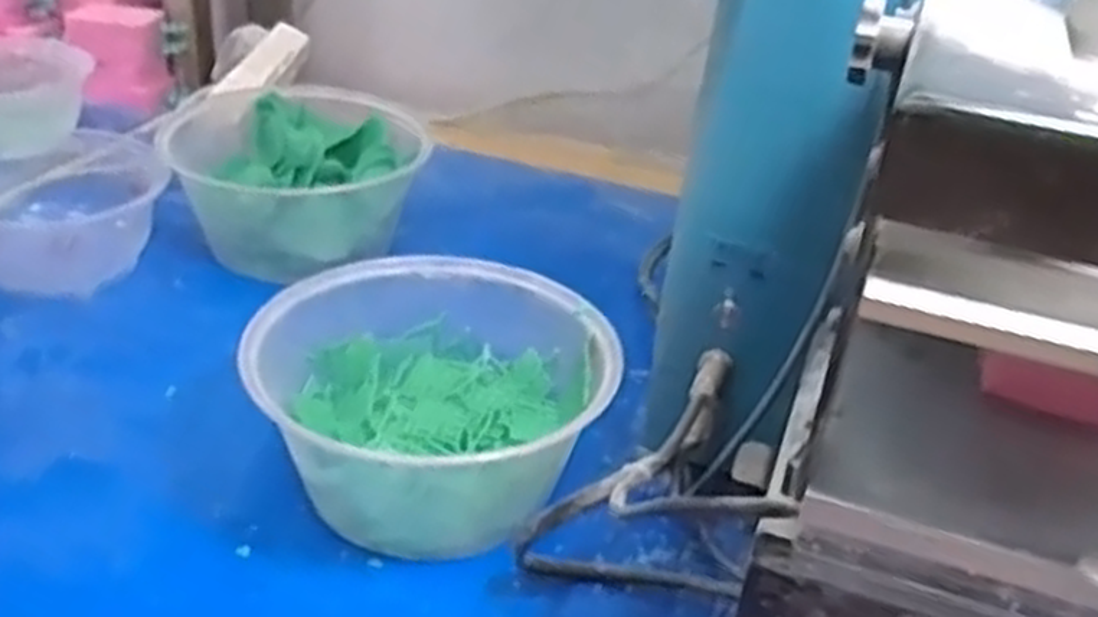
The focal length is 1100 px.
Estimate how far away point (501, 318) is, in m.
0.493
